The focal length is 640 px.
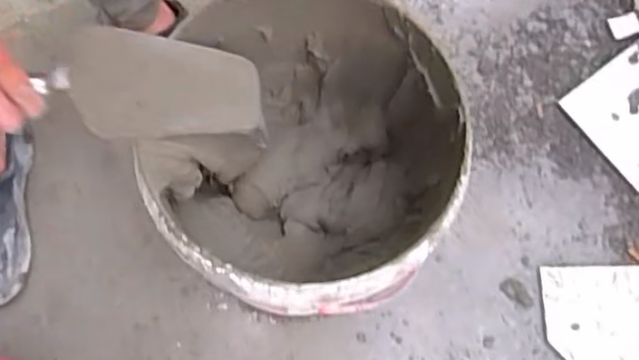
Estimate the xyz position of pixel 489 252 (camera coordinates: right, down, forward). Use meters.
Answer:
(0.245, 0.108, 0.932)

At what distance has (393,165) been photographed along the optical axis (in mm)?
828

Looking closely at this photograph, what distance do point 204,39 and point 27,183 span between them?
40.5cm

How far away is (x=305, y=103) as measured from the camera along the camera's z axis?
837mm

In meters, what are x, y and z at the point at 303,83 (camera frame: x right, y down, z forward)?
(-0.022, -0.116, 0.812)

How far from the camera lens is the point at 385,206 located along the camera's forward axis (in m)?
0.821

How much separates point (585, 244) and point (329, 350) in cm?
40.6

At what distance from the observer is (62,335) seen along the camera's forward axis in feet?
2.752

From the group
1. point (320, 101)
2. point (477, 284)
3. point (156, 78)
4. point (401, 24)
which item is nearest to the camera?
point (156, 78)

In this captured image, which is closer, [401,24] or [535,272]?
[401,24]

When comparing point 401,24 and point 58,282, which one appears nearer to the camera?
point 401,24

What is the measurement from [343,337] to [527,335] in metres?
0.259

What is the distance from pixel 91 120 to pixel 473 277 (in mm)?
583

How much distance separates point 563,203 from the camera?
0.967 m

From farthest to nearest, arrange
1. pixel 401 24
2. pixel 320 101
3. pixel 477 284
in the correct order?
pixel 477 284 → pixel 320 101 → pixel 401 24

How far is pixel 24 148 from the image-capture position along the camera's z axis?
0.904 m

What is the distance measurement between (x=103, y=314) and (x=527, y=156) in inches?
26.05

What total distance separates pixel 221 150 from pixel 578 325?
1.857ft

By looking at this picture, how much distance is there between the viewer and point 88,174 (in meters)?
0.921

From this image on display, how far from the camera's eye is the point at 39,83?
55.2cm

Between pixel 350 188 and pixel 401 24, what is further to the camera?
pixel 350 188

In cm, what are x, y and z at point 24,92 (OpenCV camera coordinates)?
(-24.7, -7.1, 53.6)

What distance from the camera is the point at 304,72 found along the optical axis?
79.7 centimetres
